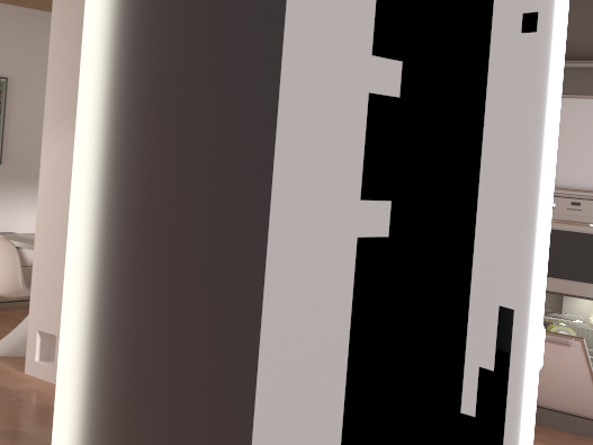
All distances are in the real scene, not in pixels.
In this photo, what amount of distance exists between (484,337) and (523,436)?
0.48 meters

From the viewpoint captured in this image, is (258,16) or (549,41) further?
(549,41)

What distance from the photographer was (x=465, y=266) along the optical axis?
9.58 ft

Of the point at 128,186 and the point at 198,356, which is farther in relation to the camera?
the point at 128,186

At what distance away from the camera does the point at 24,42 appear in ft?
29.9

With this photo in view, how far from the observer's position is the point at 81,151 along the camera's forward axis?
262cm

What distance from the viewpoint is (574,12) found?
6.16 m

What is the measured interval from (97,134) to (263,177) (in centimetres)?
59

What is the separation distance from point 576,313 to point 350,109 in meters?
4.83

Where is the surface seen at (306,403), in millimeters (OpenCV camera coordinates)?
(23, 426, 2392)

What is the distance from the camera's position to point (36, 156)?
9.39 metres

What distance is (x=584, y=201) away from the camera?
6.14 metres

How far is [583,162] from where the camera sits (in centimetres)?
615

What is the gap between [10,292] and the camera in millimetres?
6820

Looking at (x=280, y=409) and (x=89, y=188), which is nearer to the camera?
(x=280, y=409)

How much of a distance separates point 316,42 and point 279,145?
265 mm

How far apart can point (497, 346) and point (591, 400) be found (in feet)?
10.4

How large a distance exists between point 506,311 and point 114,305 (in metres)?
1.27

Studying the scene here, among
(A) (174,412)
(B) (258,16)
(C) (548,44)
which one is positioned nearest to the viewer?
(B) (258,16)

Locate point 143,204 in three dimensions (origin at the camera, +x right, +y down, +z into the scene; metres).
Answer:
(-0.38, -0.04, 2.47)

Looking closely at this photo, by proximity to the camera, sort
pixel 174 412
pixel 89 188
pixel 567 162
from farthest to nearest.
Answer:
pixel 567 162, pixel 89 188, pixel 174 412

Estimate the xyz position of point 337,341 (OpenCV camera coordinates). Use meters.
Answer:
(0.10, 0.29, 2.46)

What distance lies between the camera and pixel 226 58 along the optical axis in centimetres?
229
